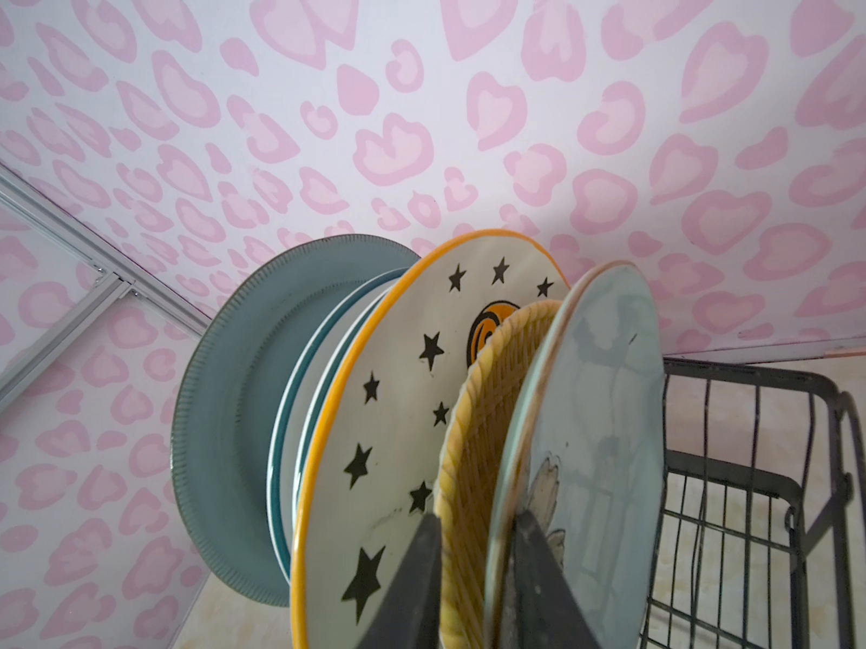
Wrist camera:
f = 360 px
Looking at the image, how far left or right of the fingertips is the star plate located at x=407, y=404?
left: 1.0 in
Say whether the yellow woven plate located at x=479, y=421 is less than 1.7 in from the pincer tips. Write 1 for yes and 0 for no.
1
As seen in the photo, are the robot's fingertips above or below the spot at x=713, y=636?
above
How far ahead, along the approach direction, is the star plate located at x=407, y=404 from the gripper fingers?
2.2 in
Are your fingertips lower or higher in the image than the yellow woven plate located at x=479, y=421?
lower
